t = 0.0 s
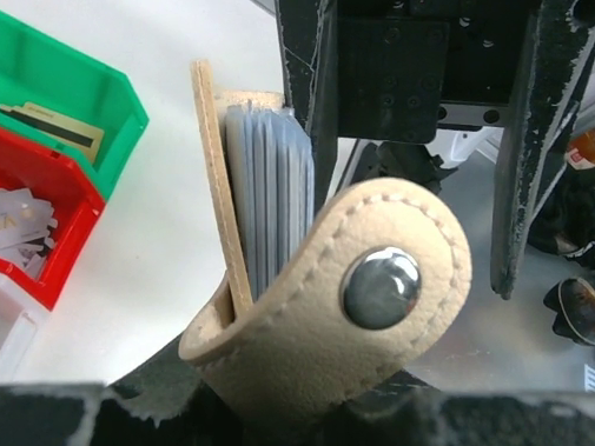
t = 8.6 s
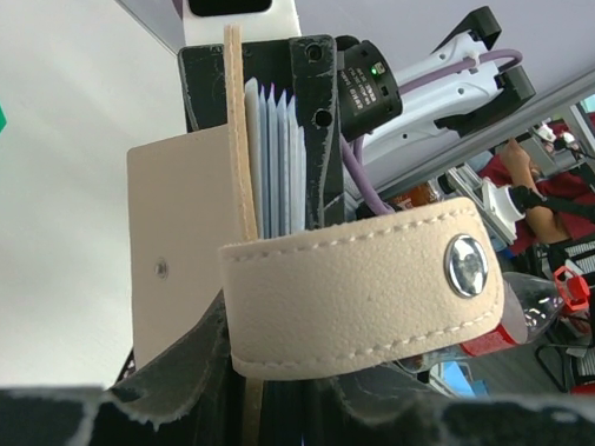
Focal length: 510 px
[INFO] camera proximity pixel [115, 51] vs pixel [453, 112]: pixel [453, 112]
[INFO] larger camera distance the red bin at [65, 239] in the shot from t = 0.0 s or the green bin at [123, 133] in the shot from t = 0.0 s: green bin
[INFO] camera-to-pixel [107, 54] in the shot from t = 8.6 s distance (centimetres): 70.5
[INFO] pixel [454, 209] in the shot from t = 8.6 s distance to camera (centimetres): 9.0
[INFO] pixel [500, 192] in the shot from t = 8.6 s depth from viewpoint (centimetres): 155.6
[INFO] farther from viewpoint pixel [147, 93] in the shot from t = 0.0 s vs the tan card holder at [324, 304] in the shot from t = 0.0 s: pixel [147, 93] in the shot from t = 0.0 s
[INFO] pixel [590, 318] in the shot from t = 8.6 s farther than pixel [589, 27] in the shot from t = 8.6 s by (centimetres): 305.9
